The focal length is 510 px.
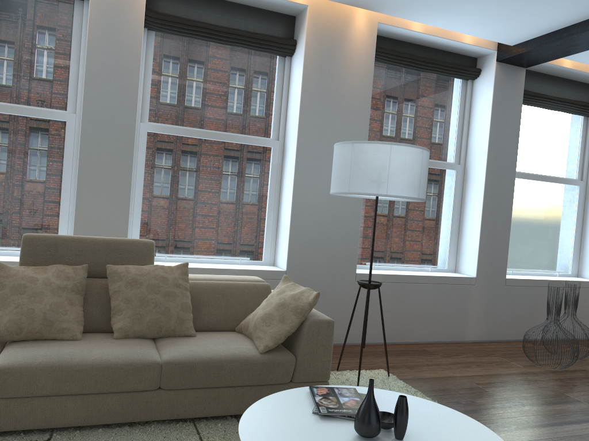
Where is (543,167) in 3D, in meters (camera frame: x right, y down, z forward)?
(2.93, -0.62, 5.99)

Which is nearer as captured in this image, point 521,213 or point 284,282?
point 284,282

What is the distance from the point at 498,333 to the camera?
540cm

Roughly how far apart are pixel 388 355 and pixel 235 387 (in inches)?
80.8

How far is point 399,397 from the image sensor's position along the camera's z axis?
1.90m

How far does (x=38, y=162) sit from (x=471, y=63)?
434 cm

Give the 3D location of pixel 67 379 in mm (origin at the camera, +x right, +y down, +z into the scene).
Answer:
(-1125, 789, 2523)

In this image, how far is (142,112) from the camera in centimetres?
434

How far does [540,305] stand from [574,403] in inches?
82.7

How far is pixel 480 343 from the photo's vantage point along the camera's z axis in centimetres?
525

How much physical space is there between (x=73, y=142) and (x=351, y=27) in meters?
2.60

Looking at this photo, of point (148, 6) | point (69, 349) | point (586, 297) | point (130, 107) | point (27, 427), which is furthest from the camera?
point (586, 297)

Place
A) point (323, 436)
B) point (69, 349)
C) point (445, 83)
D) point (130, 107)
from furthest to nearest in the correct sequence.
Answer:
1. point (445, 83)
2. point (130, 107)
3. point (69, 349)
4. point (323, 436)

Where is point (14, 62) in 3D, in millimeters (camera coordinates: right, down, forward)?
(-2188, -1236, 3980)

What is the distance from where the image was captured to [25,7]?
3.99m

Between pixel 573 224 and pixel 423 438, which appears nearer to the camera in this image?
pixel 423 438

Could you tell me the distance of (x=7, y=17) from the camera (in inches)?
155

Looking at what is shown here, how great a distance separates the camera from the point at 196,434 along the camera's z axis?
264cm

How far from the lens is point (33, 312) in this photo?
2.78 meters

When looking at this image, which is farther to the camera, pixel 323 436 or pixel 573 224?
pixel 573 224

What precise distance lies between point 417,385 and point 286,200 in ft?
6.27

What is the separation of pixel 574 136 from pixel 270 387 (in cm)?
515

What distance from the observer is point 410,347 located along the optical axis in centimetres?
485
